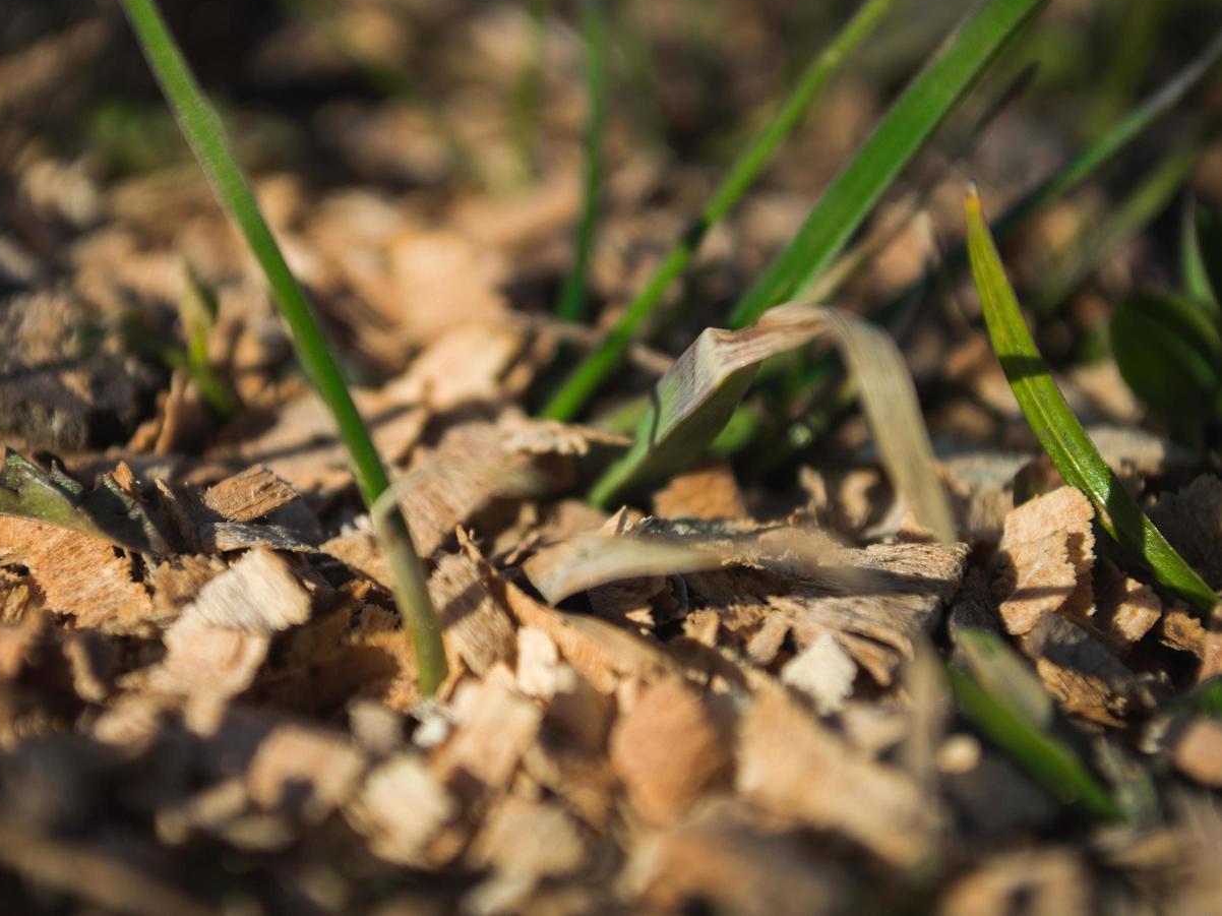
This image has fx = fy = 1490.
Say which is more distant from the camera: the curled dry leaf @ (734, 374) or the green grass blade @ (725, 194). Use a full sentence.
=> Between the curled dry leaf @ (734, 374) and the green grass blade @ (725, 194), the object deeper in the scene is the green grass blade.
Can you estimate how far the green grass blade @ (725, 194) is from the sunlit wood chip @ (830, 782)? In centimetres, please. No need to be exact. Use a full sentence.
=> The sunlit wood chip @ (830, 782) and the green grass blade @ (725, 194) are 5 cm apart.
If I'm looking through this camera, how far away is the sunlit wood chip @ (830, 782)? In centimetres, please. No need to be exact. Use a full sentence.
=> From the lens, the sunlit wood chip @ (830, 782) is about 9 cm away.
